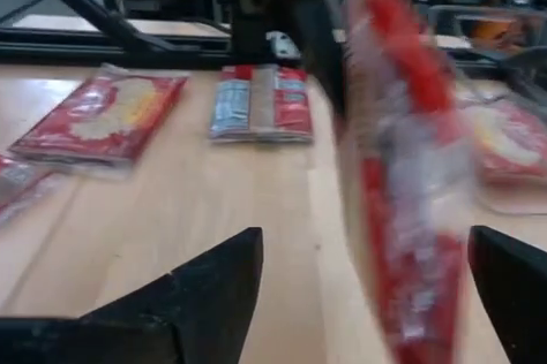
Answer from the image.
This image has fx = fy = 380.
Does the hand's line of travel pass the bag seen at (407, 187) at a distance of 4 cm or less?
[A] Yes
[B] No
A

